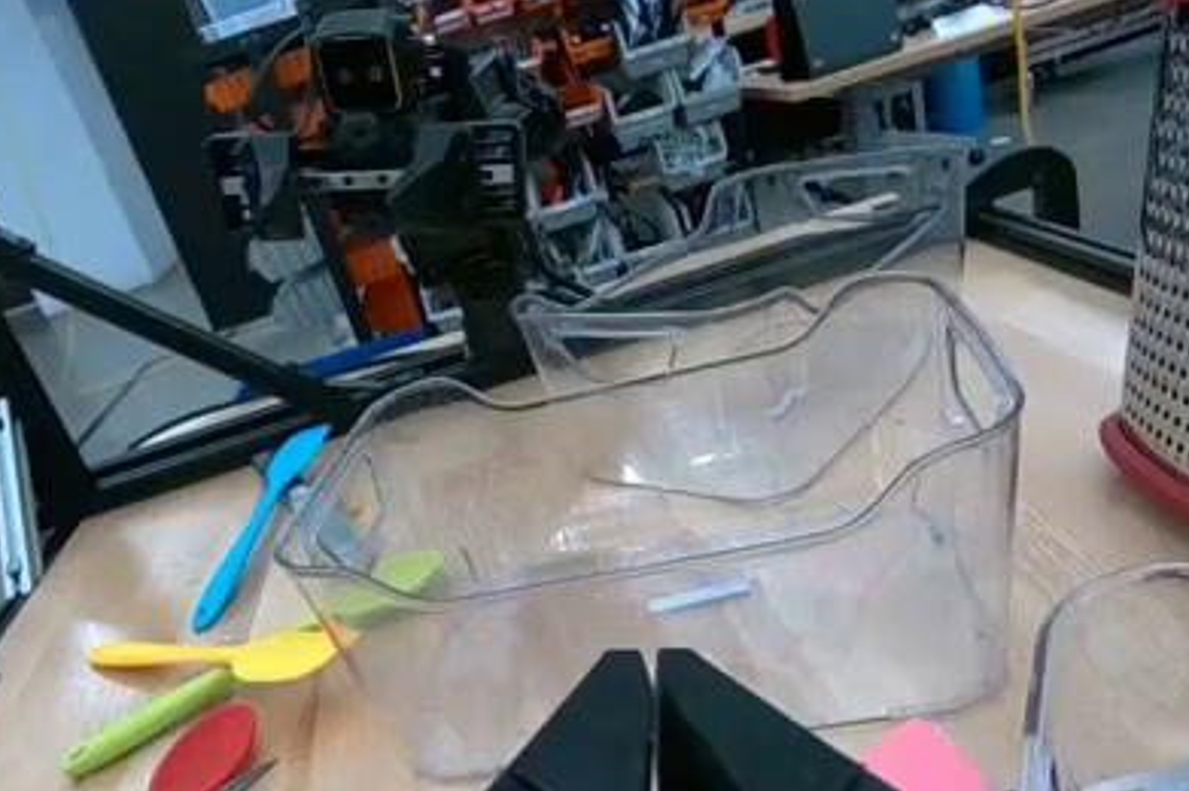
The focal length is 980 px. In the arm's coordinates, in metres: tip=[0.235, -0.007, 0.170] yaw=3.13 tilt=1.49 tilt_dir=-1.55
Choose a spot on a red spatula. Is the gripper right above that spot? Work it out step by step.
Red spatula: pixel (208, 759)
Where the gripper would land: below the picture
Error right in the picture ≈ -0.211 m
Error up in the picture ≈ 0.240 m
Picture right, in the arm's axes = (cos(yaw), sin(yaw)) = (cos(3.13), sin(3.13)) = (-1.000, 0.012)
Picture up, in the arm's axes = (-sin(yaw), cos(yaw)) = (-0.012, -1.000)
Move = error right · picture right + error up · picture up = -0.211 · (-1.000, 0.012) + 0.240 · (-0.012, -1.000) = (0.208, -0.243) m
New position = tip + move = (0.235, -0.007) + (0.208, -0.243) = (0.443, -0.250) m
Distance to move = √(0.208² + (-0.243)²) = 0.320 m
Lined up (within 0.02 m)? 0.320 ≥ 0.02, so no
